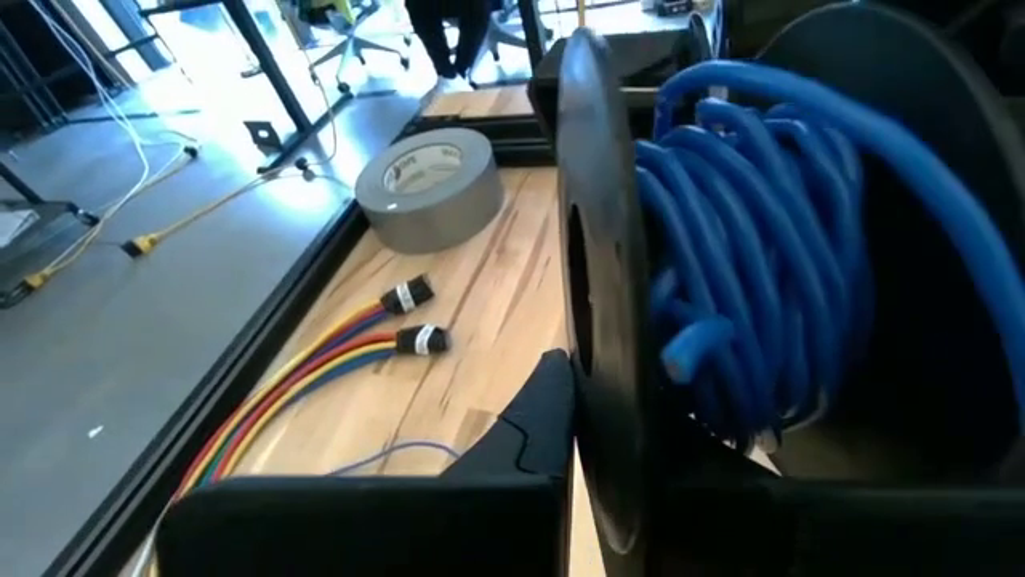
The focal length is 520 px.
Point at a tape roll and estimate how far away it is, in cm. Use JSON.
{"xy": [428, 185], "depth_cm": 48.6}
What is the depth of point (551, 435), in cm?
6.9
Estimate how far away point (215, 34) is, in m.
3.556
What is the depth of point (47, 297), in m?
2.218
